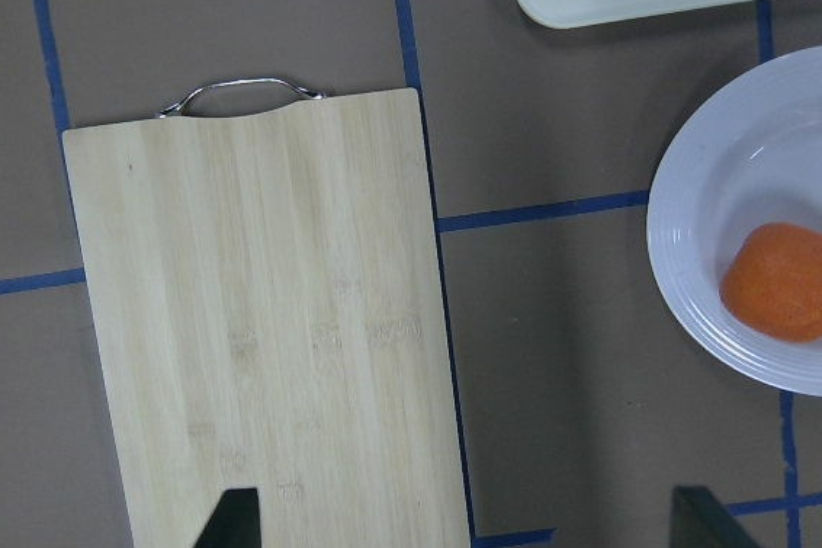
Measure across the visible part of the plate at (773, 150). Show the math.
Real span ≈ 20.7 cm
Opposite edges: (758, 67), (758, 378)
Apparent span = 378 - 67 = 311 px
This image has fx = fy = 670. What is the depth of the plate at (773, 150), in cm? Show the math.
Distance from the camera = focal length * real span / apparent span = 670 * 20.7 / 311 = 44.6 cm
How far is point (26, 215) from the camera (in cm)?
47.3
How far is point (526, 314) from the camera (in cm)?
48.1
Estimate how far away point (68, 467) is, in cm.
49.6
